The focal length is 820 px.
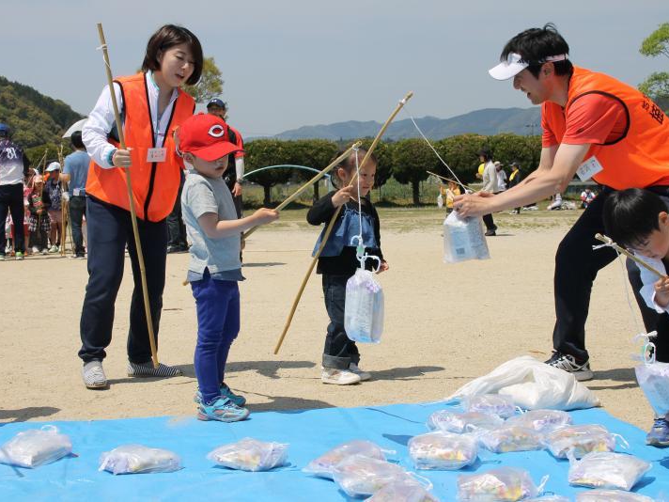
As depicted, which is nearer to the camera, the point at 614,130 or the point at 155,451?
the point at 155,451

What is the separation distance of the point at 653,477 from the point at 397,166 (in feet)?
92.4

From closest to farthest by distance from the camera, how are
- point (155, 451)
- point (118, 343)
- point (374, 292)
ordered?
point (155, 451), point (374, 292), point (118, 343)

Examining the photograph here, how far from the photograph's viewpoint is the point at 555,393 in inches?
175

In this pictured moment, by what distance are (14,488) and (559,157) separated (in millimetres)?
3146

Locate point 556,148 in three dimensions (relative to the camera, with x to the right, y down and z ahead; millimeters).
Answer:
(1411, -653, 5215)

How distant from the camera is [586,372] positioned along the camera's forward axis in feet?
16.8

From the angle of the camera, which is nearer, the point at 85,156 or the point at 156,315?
the point at 156,315

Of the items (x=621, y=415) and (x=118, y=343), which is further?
(x=118, y=343)

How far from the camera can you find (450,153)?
1295 inches

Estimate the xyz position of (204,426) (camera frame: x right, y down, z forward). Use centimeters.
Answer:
(-67, 90, 419)

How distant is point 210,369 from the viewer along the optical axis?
4.30m

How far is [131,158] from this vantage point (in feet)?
15.6

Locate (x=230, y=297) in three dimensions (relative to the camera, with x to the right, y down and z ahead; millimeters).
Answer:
(-556, 249, 4382)

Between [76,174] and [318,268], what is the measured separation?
6.93m

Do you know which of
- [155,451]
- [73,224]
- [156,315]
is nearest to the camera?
[155,451]

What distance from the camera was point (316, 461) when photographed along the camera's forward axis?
3.54m

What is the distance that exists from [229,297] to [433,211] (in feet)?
75.4

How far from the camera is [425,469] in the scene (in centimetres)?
357

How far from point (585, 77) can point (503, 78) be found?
0.49 metres

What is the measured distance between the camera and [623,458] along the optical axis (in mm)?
3449

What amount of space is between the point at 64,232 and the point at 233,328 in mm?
9934

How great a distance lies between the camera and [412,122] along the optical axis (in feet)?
15.7
